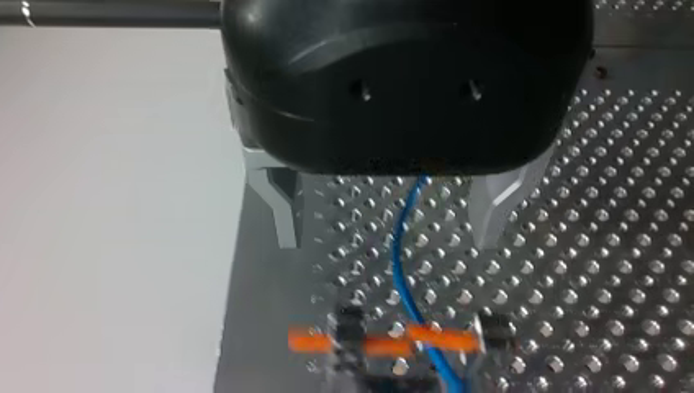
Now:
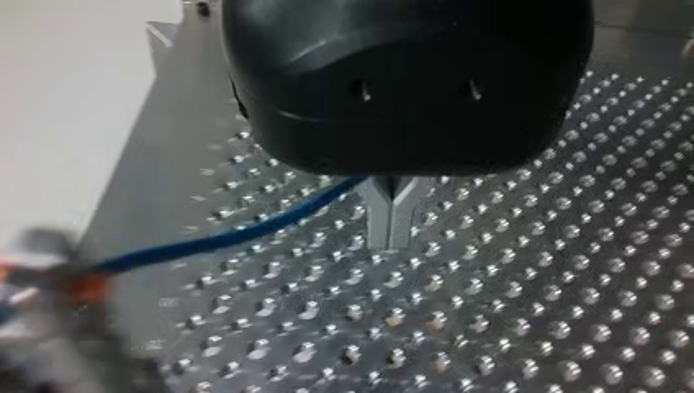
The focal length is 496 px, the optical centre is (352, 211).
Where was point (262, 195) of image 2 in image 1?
[369, 206]
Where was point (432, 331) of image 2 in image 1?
[533, 306]
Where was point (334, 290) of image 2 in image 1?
[446, 280]
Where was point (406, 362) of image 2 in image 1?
[516, 333]
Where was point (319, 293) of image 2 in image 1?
[434, 283]
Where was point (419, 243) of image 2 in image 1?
[507, 235]
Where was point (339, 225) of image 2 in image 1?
[437, 227]
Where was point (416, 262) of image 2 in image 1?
[508, 252]
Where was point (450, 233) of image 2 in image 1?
[531, 224]
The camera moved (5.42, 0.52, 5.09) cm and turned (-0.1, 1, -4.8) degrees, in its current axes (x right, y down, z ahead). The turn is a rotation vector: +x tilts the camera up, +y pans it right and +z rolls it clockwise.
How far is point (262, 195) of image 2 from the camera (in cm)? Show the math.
Same point in image 1: (369, 206)
Lens distortion: small
Without the rotation = (369, 206) rotated by (0.1, -1, 4.8) degrees = (361, 206)
Disparity in x = 361 - 262 = 99 px
Pixels from centre = 361 - 352 = 9 px
Depth = (focal length · move right - pixels from centre · move ahead) / disparity = (496 · 5.42 - 9 · 5.09) / 99 = (2688.32 - 45.81) / 99 = 2642.51 / 99 = 26.7 cm
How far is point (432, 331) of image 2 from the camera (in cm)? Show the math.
Same point in image 1: (533, 306)
Lens distortion: small
Without the rotation = (533, 306) rotated by (0.1, -1, 4.8) degrees = (515, 319)
Disparity in x = 515 - 432 = 83 px
Pixels from centre = 515 - 352 = 163 px
Depth = (focal length · move right - pixels from centre · move ahead) / disparity = (496 · 5.42 - 163 · 5.09) / 83 = (2688.32 - 829.67) / 83 = 1858.65 / 83 = 22.4 cm
